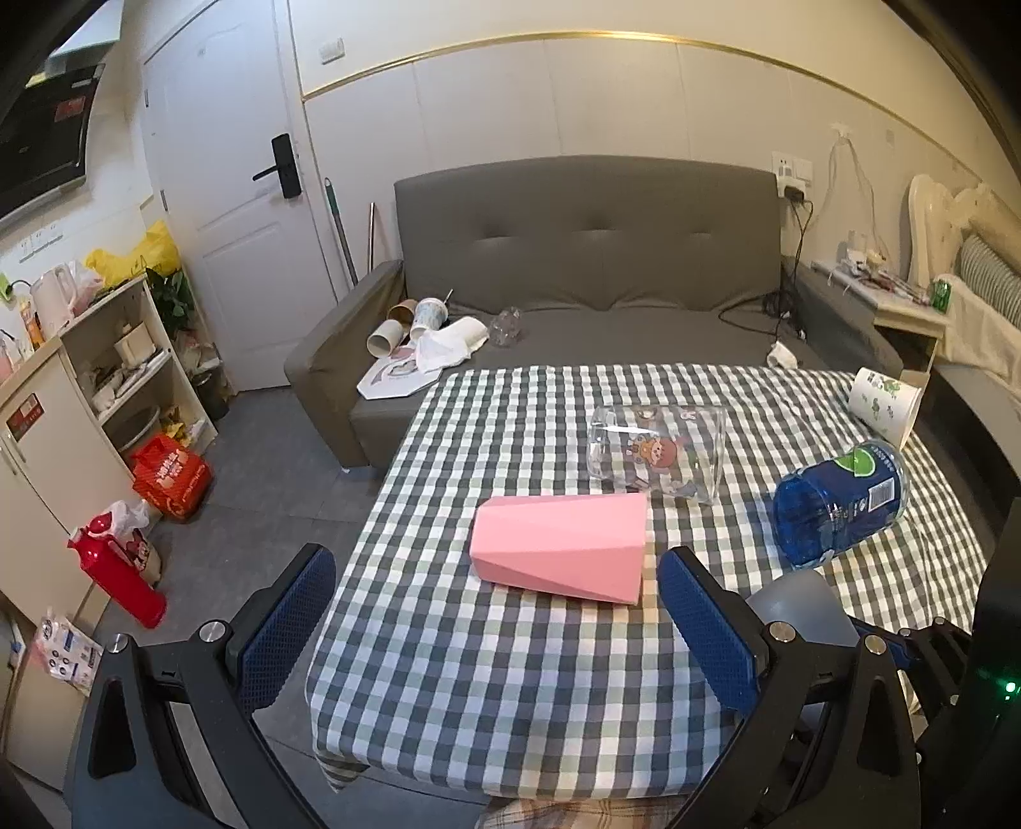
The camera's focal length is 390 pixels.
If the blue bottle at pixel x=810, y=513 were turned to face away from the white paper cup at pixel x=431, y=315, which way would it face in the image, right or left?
right
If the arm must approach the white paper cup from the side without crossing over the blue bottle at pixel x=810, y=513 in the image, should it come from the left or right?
left
